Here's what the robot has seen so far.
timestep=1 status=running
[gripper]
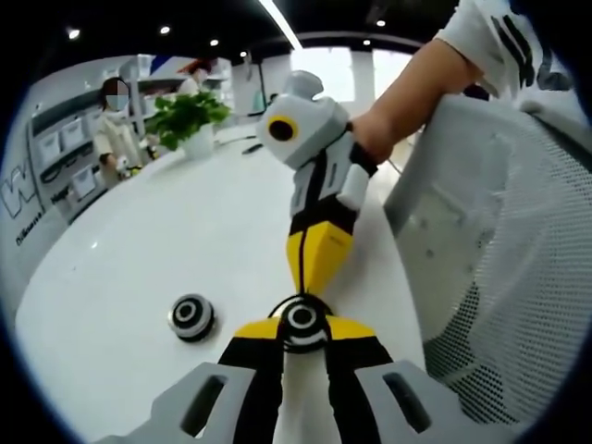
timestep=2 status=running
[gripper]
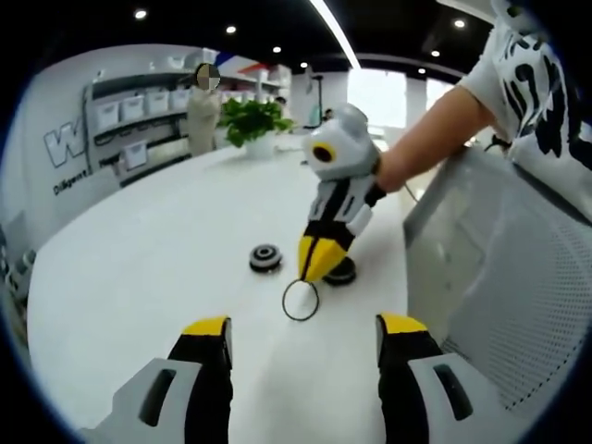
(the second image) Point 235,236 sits 31.9 cm from the camera.
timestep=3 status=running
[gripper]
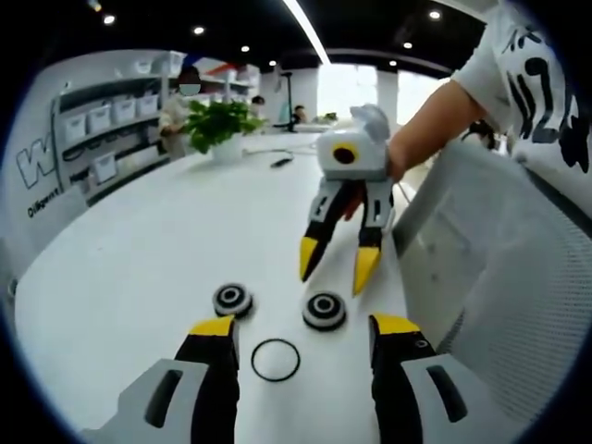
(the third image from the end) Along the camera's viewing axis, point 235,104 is 385.7 cm out.
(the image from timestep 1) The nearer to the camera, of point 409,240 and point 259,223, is point 409,240.
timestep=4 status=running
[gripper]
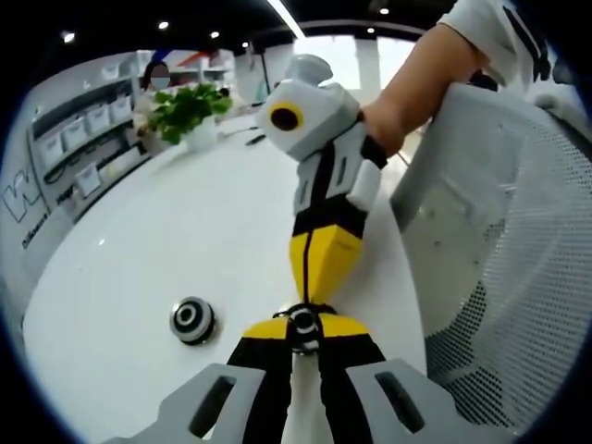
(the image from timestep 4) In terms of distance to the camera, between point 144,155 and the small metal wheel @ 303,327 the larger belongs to point 144,155.
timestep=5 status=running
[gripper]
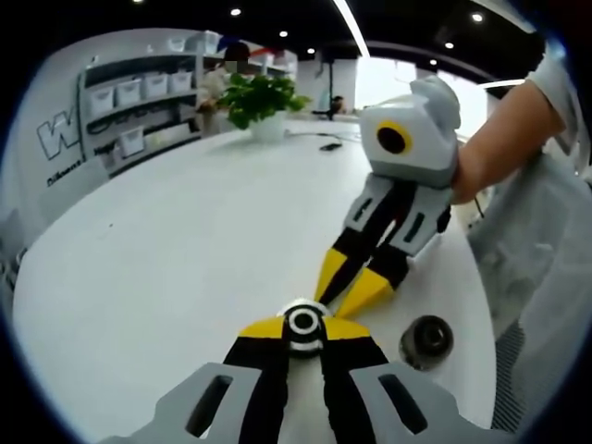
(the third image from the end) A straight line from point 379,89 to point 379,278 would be 512.5 cm long.
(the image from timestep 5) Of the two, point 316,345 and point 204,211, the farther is point 204,211.
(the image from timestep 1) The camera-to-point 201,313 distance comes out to 13.1 cm.
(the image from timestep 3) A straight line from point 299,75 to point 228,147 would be 481.2 cm long.
